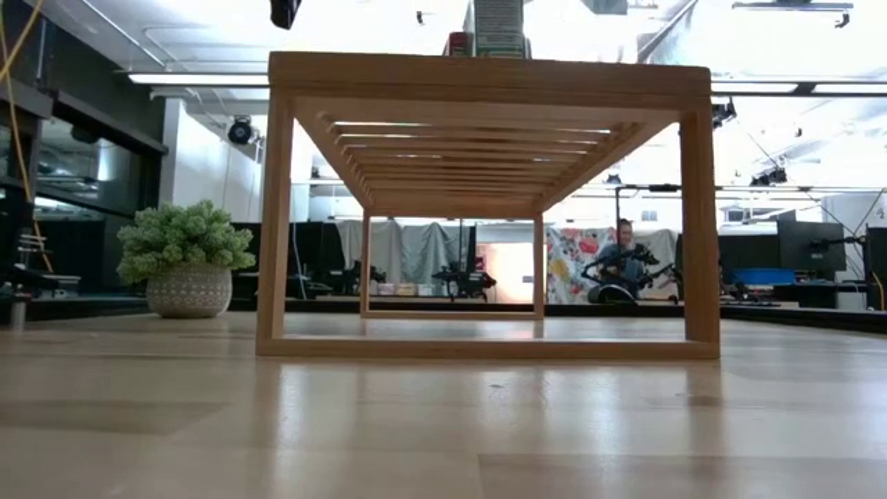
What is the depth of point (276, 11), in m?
0.438
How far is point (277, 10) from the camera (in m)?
0.437
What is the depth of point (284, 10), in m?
0.436
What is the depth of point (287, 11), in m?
0.437
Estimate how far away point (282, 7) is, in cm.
43.3
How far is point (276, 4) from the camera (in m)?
0.431
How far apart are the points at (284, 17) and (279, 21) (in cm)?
0.9
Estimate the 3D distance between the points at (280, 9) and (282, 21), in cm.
1.4
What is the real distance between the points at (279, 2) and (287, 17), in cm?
1.6
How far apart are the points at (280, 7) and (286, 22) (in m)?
0.017
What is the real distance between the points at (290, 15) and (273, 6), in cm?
1.6
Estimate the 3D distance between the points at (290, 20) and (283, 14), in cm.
0.8
